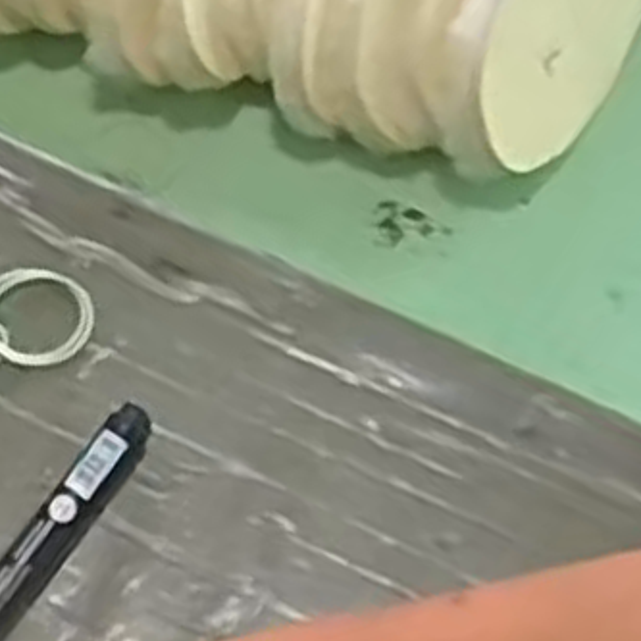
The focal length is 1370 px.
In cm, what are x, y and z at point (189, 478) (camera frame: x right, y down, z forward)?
(-4.8, 5.7, 50.6)

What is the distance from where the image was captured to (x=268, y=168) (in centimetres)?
64.0

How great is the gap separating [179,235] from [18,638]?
167 mm

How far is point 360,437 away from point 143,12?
0.727 feet

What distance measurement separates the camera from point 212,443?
512 mm

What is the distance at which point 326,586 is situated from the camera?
0.491 m

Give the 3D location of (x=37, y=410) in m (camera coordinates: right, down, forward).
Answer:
(-0.106, 0.034, 0.512)

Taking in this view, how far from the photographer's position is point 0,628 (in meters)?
0.474

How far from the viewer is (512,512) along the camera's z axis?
1.654ft

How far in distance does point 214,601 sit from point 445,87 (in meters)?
0.248

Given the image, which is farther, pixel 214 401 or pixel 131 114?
pixel 131 114

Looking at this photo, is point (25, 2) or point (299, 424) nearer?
point (299, 424)

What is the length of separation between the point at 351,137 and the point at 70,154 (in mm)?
133

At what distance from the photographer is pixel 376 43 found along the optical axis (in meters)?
0.600

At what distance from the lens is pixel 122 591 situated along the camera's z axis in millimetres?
486

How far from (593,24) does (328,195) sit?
0.494 ft

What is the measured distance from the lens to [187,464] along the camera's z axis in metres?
0.508

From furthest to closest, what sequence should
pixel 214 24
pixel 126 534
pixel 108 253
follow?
pixel 214 24 > pixel 108 253 > pixel 126 534

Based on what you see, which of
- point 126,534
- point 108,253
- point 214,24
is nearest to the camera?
point 126,534

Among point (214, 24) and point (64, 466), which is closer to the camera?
point (64, 466)

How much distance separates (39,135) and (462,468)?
0.871 ft

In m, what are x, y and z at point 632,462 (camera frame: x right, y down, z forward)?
(0.112, 0.050, 0.515)

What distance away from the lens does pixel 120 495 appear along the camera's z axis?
49.8cm
